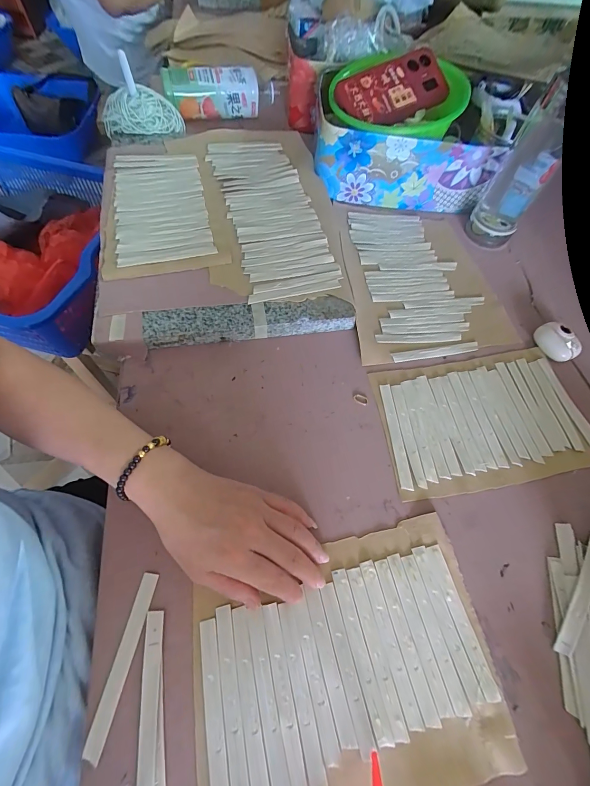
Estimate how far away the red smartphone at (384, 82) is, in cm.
47.4
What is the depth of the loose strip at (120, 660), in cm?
25.3
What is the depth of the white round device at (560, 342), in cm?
41.2
